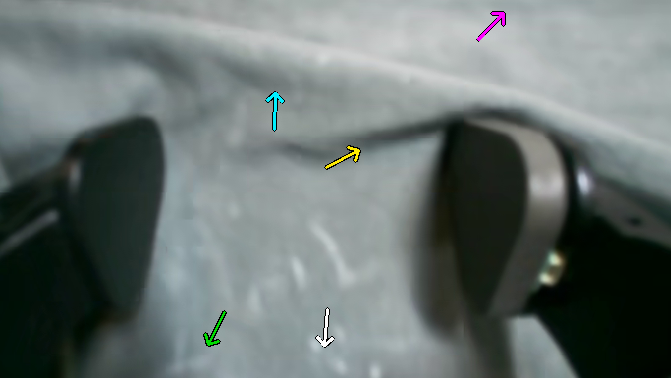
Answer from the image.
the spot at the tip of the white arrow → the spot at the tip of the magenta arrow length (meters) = 0.092
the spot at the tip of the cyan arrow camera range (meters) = 0.108
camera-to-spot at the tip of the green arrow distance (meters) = 0.102
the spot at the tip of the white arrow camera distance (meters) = 0.103
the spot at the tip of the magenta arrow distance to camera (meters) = 0.116
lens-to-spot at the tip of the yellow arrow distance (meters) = 0.109
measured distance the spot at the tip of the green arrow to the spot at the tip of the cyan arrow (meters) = 0.059
